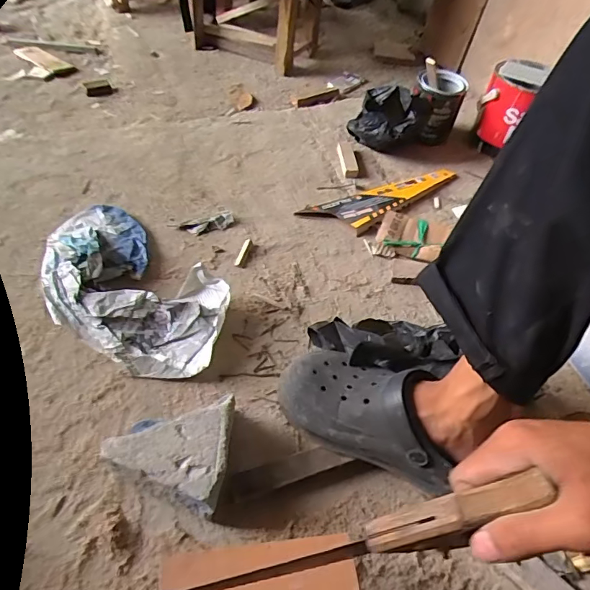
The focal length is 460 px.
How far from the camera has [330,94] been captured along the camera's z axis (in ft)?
3.89

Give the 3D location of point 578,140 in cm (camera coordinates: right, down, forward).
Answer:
(20.9, -11.3, 33.6)

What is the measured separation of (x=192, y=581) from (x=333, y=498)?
18.9 cm

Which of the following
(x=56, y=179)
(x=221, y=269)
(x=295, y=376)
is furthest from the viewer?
(x=56, y=179)

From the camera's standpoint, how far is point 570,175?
1.138 feet

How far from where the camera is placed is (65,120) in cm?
102.7

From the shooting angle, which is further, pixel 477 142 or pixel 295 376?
pixel 477 142

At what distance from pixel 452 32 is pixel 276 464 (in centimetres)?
129.3

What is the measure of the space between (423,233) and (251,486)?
507mm

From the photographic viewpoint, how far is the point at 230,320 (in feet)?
2.23

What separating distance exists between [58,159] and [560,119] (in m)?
0.86

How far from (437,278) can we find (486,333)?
0.252ft

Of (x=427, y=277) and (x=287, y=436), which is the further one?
(x=287, y=436)

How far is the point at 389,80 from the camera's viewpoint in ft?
4.28

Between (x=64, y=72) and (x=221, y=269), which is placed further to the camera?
(x=64, y=72)

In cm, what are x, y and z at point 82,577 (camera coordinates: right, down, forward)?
(-21.5, 28.6, 46.5)

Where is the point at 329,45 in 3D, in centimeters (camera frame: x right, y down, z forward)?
(11.3, -81.7, 150.2)

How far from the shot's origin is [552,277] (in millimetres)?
374

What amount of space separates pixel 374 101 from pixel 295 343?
550 millimetres

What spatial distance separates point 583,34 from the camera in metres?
0.35

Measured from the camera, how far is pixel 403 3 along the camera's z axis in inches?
65.08

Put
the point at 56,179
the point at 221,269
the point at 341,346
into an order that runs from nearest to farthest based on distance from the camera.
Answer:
the point at 341,346 < the point at 221,269 < the point at 56,179

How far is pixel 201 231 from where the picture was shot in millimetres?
789
